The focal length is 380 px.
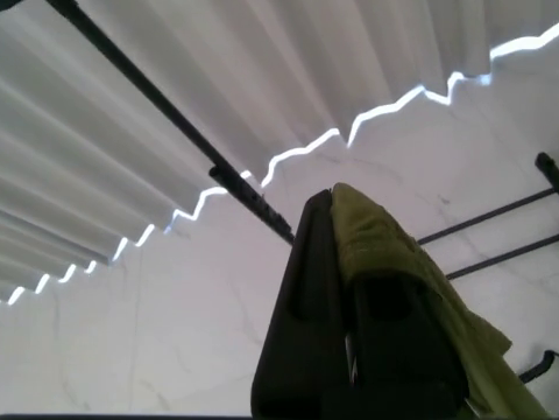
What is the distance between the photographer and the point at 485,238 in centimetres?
112.5

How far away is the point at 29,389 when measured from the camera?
5.837ft

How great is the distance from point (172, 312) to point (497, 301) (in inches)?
47.59

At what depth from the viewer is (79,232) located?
175.3 cm

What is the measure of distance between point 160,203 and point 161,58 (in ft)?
2.266

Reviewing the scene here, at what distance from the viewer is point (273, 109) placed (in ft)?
4.953

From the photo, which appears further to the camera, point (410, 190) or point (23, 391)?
point (23, 391)

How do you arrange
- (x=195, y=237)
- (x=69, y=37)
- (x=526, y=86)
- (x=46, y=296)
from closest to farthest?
(x=69, y=37), (x=526, y=86), (x=195, y=237), (x=46, y=296)

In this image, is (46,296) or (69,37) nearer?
(69,37)

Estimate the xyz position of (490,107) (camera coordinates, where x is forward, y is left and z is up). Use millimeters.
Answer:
(1334, -777, 374)

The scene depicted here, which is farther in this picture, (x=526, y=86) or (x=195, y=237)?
(x=195, y=237)

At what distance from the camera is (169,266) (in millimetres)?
1730

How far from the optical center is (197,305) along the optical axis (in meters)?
1.545

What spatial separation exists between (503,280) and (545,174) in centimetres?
36.6

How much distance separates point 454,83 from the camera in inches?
57.60

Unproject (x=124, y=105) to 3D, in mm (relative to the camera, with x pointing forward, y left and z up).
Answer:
(1364, 548, 370)

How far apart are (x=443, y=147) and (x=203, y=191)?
107.9cm

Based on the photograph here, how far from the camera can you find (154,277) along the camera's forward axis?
1.741m

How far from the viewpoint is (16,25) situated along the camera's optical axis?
1.091 meters

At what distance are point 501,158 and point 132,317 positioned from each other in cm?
160.2

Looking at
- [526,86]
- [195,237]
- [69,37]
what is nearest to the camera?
[69,37]

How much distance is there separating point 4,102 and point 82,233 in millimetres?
697

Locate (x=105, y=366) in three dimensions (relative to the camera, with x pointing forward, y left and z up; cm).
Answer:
(162.3, 73.2, -66.3)
